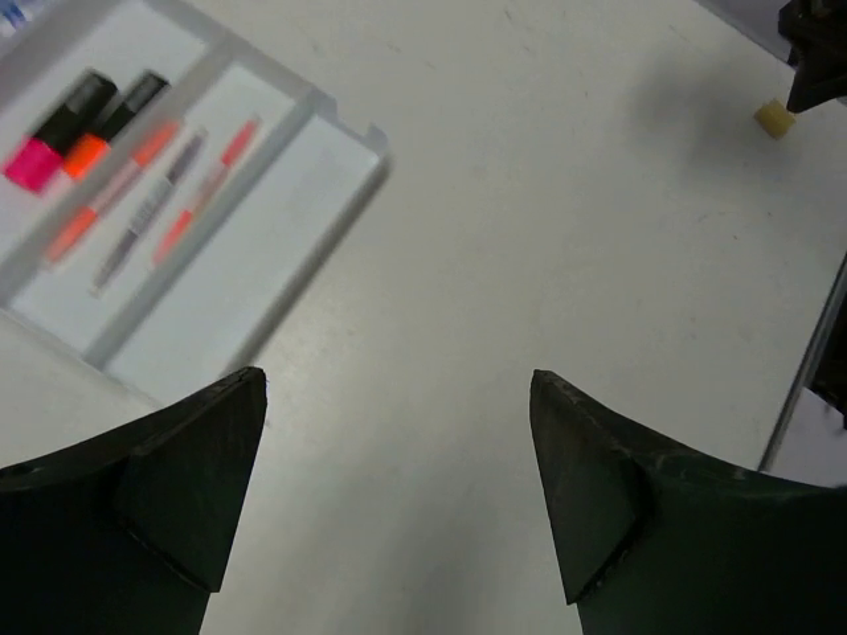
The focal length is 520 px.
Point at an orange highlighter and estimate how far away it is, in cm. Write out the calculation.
Location: (233, 152)
Endpoints: (155, 265), (257, 117)
Span in the image = sqrt((257 - 155)^2 + (265 - 117)^2) = 180 px
Actual span ≈ 14.6 cm
Distance from the camera = focal length * actual span / span in the image = 520 * 14.6 / 180 = 42.2 cm
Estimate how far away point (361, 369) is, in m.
0.394
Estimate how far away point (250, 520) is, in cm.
35.5
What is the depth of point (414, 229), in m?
0.430
